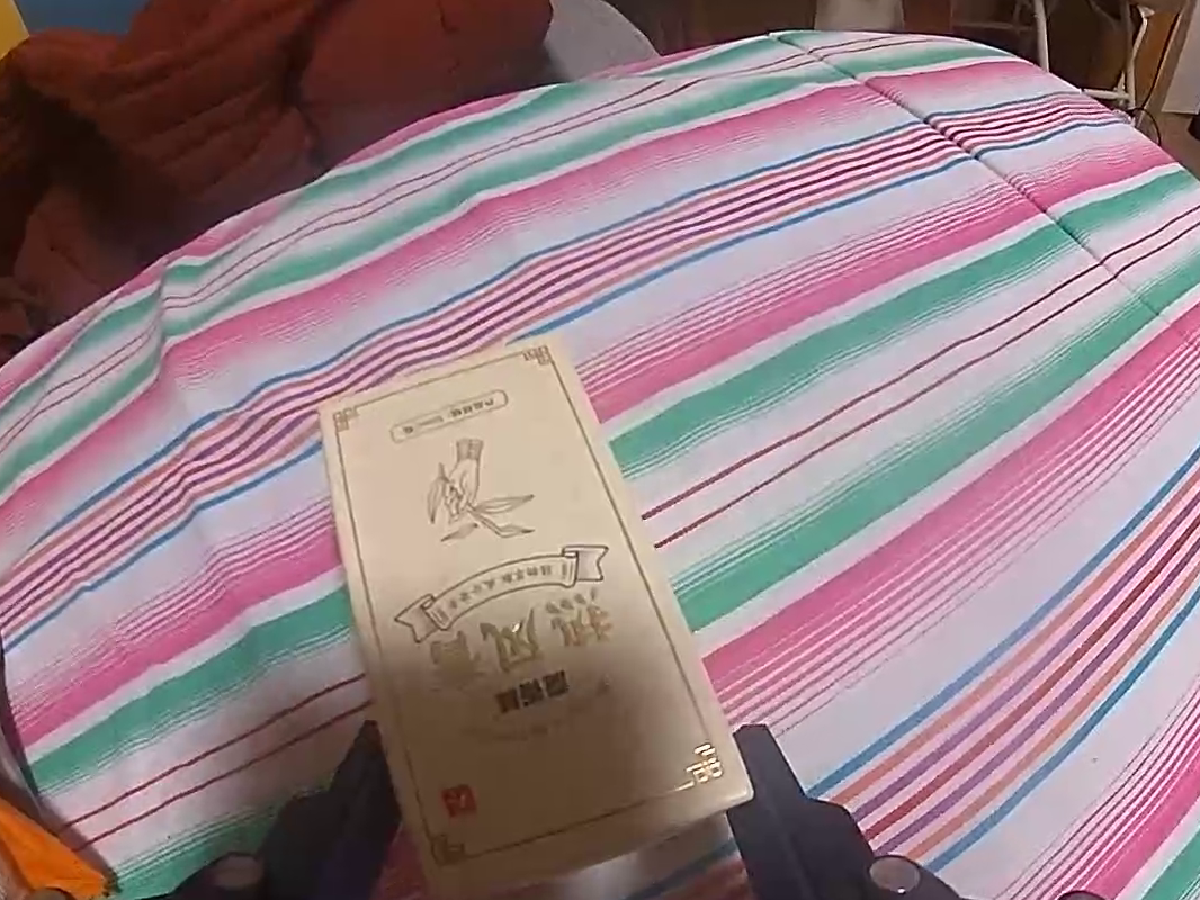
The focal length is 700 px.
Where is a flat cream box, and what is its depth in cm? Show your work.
Pixel: (522, 600)
Edges: (366, 670), (659, 561)
Size in pixels = √((659 − 366)² + (670 − 561)²) = 313 px
Physical size ≈ 5.1 cm
Depth = focal length × physical size / size in pixels = 700 × 5.1 / 313 = 11.4 cm
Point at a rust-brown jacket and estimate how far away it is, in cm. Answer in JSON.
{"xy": [230, 71], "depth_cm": 23.5}
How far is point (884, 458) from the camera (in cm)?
17.0
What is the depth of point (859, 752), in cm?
14.0
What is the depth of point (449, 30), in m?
0.297
